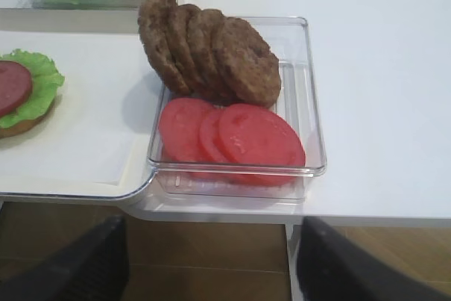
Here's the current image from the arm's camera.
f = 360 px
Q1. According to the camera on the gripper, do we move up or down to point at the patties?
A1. Up

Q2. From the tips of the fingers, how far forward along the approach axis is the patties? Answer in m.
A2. 0.228 meters

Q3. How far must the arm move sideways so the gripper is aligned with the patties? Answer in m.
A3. Left by 0.002 meters

